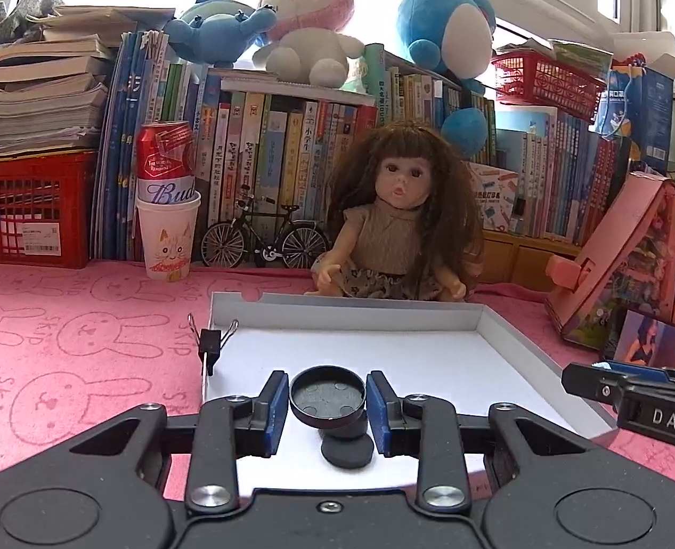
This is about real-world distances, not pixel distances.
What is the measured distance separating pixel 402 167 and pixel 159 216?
0.904 ft

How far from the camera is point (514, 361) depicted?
0.378 m

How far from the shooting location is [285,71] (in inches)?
19.58

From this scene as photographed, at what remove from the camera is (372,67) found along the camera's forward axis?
521mm

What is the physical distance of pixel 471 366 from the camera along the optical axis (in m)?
0.369

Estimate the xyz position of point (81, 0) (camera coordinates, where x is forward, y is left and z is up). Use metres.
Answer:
(0.487, 0.471, 0.515)

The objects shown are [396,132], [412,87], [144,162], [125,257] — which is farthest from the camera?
[412,87]

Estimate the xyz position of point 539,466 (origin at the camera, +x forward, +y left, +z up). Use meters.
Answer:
(0.063, -0.039, -0.036)

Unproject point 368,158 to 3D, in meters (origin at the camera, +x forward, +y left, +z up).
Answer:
(0.447, -0.036, 0.134)

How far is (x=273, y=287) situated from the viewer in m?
0.477

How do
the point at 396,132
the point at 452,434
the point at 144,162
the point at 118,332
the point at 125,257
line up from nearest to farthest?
1. the point at 452,434
2. the point at 118,332
3. the point at 144,162
4. the point at 396,132
5. the point at 125,257

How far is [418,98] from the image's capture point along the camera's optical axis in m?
0.557

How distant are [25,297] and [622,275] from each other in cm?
71.4

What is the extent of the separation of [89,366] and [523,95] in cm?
72.9

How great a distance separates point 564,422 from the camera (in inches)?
11.61

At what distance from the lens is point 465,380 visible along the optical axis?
344 mm

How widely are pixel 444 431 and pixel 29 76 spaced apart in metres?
0.541

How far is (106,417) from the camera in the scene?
0.221 metres

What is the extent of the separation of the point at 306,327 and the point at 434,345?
0.435 feet

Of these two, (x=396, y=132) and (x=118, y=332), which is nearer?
(x=118, y=332)

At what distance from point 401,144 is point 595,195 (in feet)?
1.607

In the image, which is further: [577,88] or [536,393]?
[577,88]

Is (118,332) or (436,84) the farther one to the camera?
(436,84)
